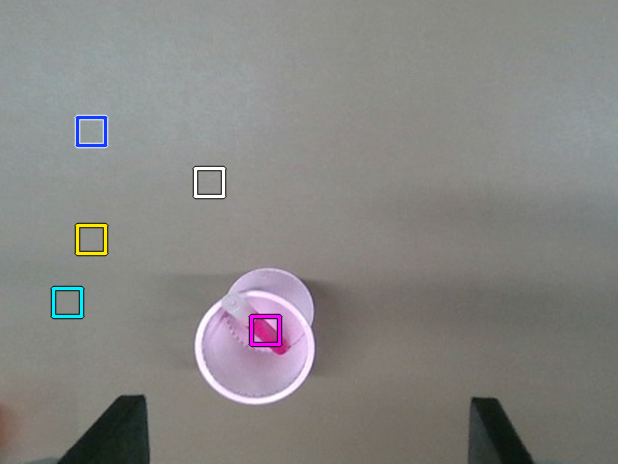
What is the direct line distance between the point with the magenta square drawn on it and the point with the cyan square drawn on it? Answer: 20.2 centimeters
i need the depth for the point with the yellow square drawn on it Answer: 51.2 centimeters
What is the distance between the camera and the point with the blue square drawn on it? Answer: 49.7 centimeters
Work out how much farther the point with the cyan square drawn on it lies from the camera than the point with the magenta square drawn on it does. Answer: 6.9 centimeters
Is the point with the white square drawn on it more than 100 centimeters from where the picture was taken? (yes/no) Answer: no
